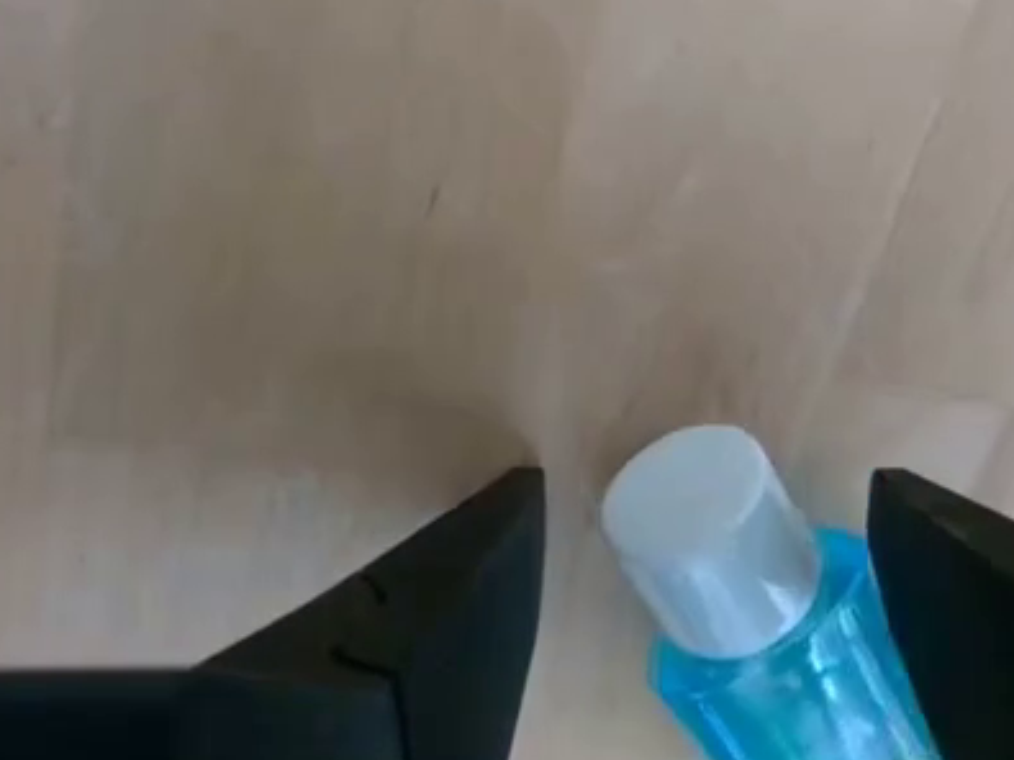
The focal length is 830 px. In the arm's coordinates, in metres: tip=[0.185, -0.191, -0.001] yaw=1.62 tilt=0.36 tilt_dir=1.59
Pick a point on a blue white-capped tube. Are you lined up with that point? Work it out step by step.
Blue white-capped tube: pixel (748, 599)
Spot straight below the gripper: (704, 498)
Offset right in the picture ≈ 0.000 m
Offset up in the picture ≈ -0.007 m
Picture right, in the arm's axes = (cos(yaw), sin(yaw)) = (cos(1.62), sin(1.62)) = (-0.049, 0.999)
Picture up, in the arm's axes = (-sin(yaw), cos(yaw)) = (-0.999, -0.049)
Move = offset right × picture right + offset up × picture up = 0.000 × (-0.049, 0.999) + (-0.007) × (-0.999, -0.049) = (0.007, 0.000) m
Goal = tip + move = (0.185, -0.191) + (0.007, 0.000) = (0.192, -0.191) m
Length of the move = √(0.007² + 0.000²) = 0.007 m
Lined up (within 0.02 m)? 0.007 < 0.02, so yes
